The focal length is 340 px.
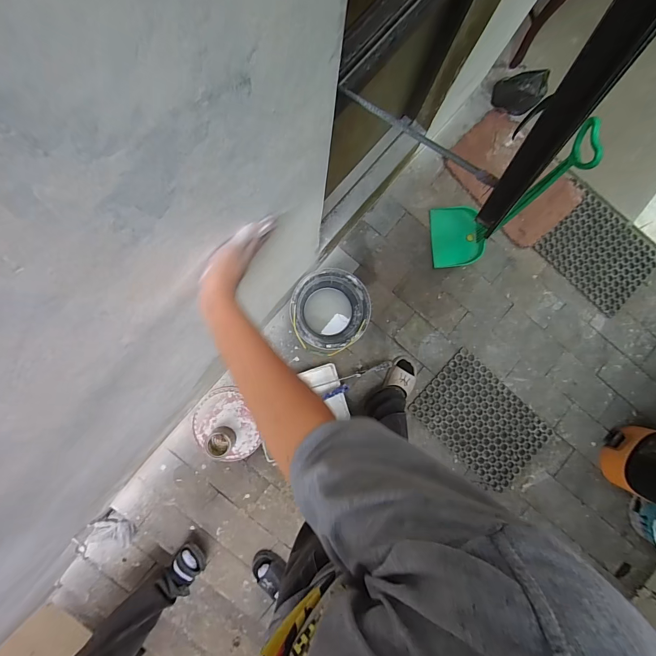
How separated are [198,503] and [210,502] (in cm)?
4.7

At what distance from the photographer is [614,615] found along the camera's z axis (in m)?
0.15

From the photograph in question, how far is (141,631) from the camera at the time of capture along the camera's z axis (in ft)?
3.55

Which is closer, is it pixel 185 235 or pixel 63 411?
pixel 185 235

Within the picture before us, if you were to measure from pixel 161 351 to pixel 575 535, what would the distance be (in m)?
1.71

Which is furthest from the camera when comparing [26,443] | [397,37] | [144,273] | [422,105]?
[422,105]

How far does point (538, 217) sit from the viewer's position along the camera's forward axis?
141.1 centimetres

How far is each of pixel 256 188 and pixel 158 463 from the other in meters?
1.26

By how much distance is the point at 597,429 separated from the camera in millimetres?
1402

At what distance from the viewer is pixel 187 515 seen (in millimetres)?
1313

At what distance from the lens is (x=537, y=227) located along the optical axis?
4.667 feet

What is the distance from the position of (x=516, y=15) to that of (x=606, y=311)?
116.9cm

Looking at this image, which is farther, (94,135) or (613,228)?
(613,228)

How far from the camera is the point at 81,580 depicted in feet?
5.06

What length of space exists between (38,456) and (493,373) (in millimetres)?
1438

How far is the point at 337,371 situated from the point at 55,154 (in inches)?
47.60

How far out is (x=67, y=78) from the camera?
0.563 ft

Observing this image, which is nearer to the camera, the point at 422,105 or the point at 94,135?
the point at 94,135

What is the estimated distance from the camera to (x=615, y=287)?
1443mm

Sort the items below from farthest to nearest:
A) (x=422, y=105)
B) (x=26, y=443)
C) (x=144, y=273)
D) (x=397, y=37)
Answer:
1. (x=422, y=105)
2. (x=397, y=37)
3. (x=26, y=443)
4. (x=144, y=273)

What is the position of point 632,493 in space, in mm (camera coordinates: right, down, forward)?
(1173, 636, 1293)

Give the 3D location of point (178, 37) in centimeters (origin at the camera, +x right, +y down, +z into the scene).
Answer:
(-9.0, -17.5, 20.2)

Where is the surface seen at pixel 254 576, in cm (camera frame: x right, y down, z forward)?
(-28.1, 95.2, 128.7)
